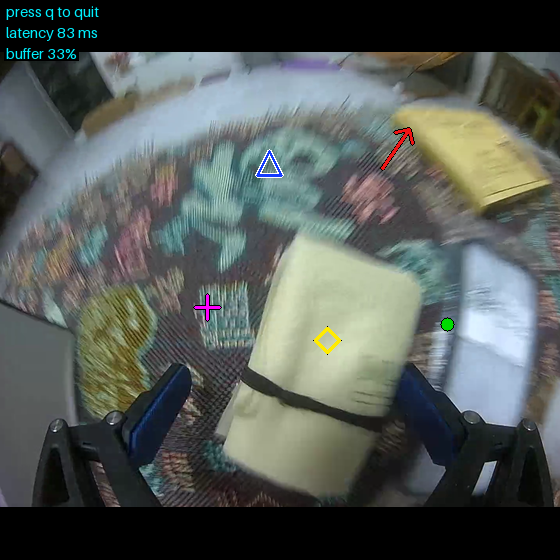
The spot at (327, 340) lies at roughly 9.3 centimetres from the camera.
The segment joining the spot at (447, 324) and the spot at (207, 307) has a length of 13.3 centimetres.
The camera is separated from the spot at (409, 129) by 17.0 centimetres.
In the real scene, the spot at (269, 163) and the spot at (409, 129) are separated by 13.7 centimetres, point to point.
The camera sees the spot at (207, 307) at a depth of 12.9 centimetres.
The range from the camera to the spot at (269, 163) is 16.8 centimetres.
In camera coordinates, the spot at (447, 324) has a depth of 10.8 centimetres.
